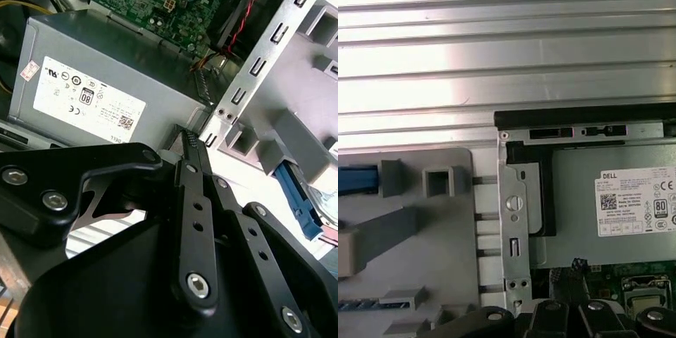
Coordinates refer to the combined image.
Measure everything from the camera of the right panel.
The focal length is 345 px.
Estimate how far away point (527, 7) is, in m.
0.384
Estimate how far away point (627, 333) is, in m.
0.094
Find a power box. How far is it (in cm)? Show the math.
Position in the image: (643, 201)
Opposite edges: (628, 144), (635, 261)
Apparent span = sqrt((635 - 628)^2 + (261 - 144)^2) = 117 px
True span ≈ 7.6 cm
Distance = focal length * true span / apparent span = 345 * 7.6 / 117 = 22.4 cm
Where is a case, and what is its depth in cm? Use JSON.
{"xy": [616, 119], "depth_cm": 21.2}
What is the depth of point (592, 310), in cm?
11.0
